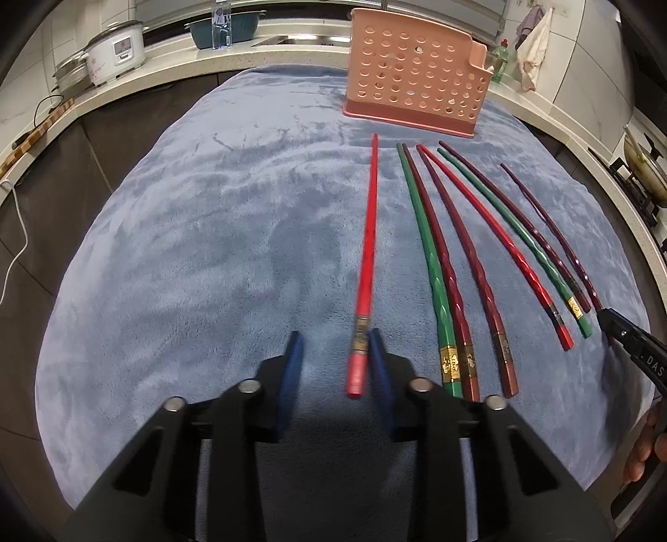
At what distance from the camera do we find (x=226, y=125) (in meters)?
0.243

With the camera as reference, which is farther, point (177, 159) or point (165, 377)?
point (177, 159)

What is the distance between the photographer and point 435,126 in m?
0.275

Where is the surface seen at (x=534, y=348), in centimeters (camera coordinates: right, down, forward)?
(13.0, 5.0, 12.3)

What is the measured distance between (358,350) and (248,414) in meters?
0.064

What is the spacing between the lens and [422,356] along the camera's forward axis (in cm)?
12.0

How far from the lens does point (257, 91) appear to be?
1.079 ft

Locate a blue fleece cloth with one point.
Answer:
[200,233]

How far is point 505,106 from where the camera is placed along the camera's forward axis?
1.463 ft

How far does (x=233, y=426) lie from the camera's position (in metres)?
0.057

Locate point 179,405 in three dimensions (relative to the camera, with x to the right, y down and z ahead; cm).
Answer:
(-4.9, 4.2, 6.2)

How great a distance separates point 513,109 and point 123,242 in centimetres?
80.0

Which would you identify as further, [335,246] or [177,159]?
[177,159]

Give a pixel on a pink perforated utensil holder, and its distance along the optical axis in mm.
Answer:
[417,84], 231 mm

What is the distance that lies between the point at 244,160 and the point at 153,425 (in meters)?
0.204

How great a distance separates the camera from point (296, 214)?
0.162 meters

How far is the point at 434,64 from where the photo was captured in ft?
0.680

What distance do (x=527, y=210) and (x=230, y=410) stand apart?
288 mm

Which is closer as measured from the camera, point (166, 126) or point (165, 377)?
point (165, 377)

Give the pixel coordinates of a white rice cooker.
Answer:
(116, 50)
